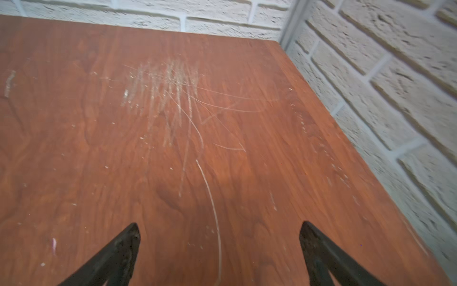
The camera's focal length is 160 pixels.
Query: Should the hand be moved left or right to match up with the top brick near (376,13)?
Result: Right, no doubt.
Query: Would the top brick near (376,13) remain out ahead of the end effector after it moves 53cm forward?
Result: no
